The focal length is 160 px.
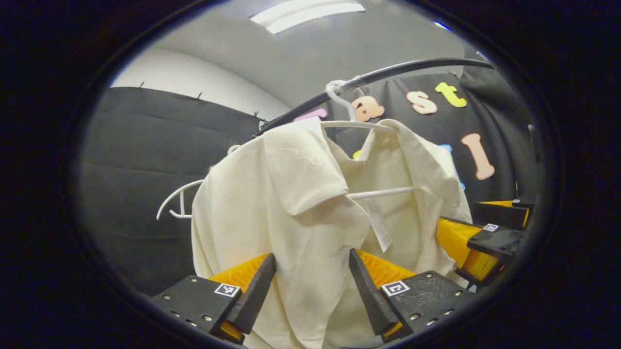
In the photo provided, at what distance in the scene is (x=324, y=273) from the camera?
4.50 inches

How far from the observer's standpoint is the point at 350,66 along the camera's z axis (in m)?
1.810

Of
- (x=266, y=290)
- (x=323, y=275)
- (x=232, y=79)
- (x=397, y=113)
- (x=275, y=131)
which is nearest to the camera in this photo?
(x=266, y=290)

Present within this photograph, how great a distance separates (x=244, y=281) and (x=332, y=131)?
104.8cm

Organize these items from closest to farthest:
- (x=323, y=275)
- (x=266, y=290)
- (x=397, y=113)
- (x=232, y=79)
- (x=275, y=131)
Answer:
(x=266, y=290) → (x=323, y=275) → (x=275, y=131) → (x=397, y=113) → (x=232, y=79)

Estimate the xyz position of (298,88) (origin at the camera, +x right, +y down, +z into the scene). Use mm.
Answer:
(-204, -1757, 2327)

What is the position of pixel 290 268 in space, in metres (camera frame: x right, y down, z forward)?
(-0.017, 0.095, 0.118)

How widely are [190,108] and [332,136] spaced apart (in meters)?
1.082

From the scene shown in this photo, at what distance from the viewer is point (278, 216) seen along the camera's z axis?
13.4 centimetres

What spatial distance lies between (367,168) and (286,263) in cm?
16.9

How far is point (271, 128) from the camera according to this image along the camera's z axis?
0.950ft

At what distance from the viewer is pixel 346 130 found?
941 millimetres

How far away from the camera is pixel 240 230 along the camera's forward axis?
0.130 meters

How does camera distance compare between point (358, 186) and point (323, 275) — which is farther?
point (358, 186)

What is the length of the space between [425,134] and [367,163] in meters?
0.711

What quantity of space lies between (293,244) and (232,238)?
0.060 meters

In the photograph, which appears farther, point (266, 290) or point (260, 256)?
point (260, 256)

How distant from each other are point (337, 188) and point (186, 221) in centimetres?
85.5

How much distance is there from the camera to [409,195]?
0.611 ft

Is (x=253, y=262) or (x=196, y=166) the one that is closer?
(x=253, y=262)

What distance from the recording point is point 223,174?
0.145 m

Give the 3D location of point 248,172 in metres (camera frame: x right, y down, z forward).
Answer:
(-0.064, -0.005, 0.152)

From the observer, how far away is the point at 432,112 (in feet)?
1.961
